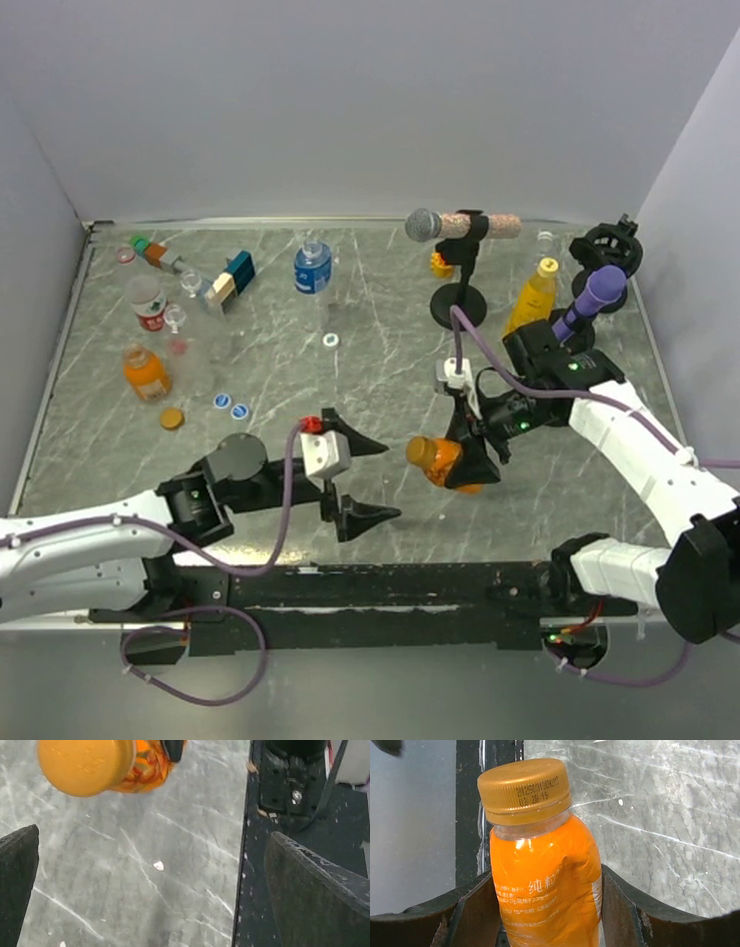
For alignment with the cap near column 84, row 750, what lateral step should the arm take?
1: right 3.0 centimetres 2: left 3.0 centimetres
2: left 3.0 centimetres
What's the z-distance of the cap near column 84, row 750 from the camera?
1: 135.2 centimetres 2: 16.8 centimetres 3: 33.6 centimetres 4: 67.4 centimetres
2: 16.8 centimetres
